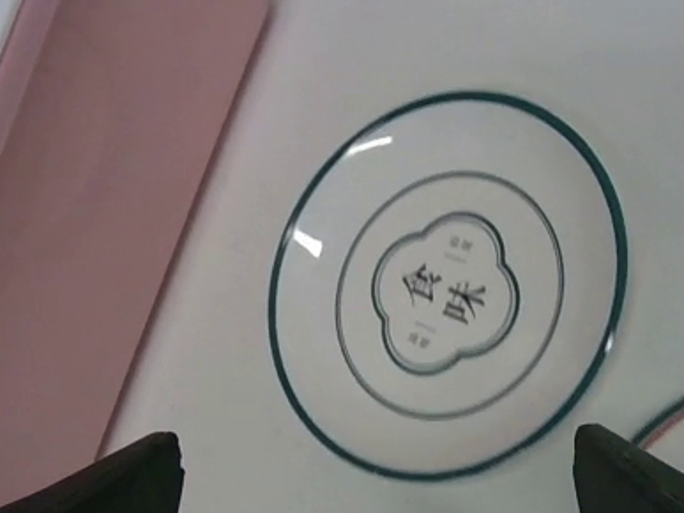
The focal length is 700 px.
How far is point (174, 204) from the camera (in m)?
0.396
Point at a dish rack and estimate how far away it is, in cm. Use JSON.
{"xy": [98, 84], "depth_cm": 32.8}
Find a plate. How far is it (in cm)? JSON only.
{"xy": [446, 294], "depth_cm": 32.5}
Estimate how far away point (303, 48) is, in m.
0.403
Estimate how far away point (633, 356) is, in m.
0.280
